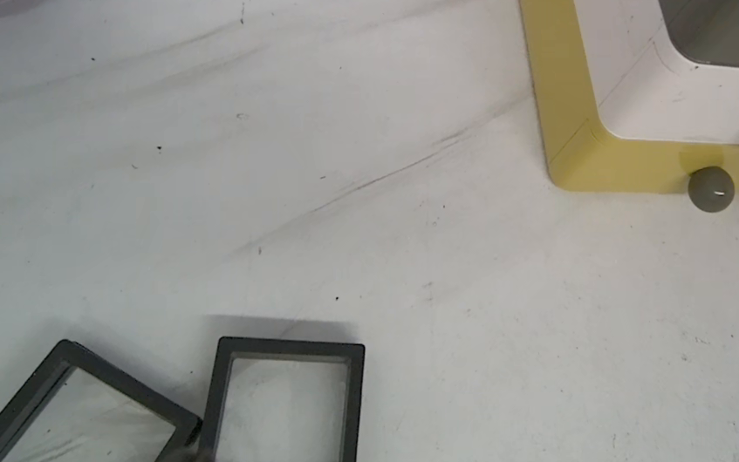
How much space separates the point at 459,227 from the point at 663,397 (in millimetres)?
154

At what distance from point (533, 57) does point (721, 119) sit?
139 mm

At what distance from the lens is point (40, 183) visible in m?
0.33

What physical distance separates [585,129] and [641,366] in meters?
0.14

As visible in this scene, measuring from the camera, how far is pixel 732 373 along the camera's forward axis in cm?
35.6

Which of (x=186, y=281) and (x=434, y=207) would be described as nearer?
(x=186, y=281)

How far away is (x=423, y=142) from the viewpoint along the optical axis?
36.8cm

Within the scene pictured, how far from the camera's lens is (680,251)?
0.38m

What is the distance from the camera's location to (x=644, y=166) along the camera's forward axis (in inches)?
13.50

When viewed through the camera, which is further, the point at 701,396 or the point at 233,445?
the point at 701,396

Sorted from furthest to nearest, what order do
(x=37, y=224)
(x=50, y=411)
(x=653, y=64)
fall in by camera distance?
(x=37, y=224) > (x=50, y=411) > (x=653, y=64)

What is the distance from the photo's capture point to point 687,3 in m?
0.23

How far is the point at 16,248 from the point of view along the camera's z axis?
316mm

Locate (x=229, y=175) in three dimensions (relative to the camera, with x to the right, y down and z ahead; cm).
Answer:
(-7.3, -3.1, 34.3)

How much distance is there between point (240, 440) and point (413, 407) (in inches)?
3.30

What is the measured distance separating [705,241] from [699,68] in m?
0.17

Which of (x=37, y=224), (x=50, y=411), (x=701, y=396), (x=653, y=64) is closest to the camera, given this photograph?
(x=653, y=64)

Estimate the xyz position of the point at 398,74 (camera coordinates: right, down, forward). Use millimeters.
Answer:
(22, -97, 381)

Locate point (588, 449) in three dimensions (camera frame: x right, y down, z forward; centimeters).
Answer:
(12.4, 11.2, 32.9)

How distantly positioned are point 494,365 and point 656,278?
12.7cm

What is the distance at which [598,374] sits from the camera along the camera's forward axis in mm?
342

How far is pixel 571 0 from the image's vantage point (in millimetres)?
334
